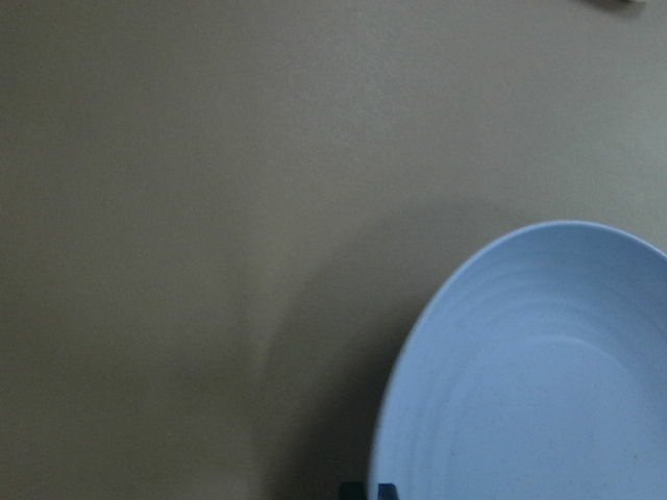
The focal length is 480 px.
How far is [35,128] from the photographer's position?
178 mm

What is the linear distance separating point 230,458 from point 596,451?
160 millimetres

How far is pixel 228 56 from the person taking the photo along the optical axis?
8.40 inches

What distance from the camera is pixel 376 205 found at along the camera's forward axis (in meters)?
0.22

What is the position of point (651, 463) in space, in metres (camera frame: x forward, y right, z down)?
(0.222, 0.147, 0.097)

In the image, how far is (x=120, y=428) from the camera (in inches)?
6.58

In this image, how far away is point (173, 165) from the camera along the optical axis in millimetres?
194

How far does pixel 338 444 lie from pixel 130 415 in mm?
79

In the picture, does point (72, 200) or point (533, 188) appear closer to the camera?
point (72, 200)

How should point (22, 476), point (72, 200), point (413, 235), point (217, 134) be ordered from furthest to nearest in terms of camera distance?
point (413, 235) → point (217, 134) → point (72, 200) → point (22, 476)

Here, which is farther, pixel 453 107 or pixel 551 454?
pixel 453 107

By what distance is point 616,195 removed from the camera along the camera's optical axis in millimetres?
285

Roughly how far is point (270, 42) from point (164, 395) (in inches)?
6.26

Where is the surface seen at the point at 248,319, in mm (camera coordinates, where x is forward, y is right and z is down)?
(191, -34, 26)

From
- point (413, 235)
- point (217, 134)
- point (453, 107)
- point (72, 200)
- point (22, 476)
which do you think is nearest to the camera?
point (22, 476)

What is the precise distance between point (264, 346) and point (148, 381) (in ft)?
0.14

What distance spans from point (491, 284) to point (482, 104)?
0.11 m

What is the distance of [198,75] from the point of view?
8.12 inches

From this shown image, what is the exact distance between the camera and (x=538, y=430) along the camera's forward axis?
0.21 metres

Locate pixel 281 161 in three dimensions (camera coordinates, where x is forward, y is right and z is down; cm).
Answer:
(21.1, -2.3, -4.0)

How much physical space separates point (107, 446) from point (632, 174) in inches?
12.24

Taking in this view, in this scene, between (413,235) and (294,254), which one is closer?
(294,254)

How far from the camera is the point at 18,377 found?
0.16 meters
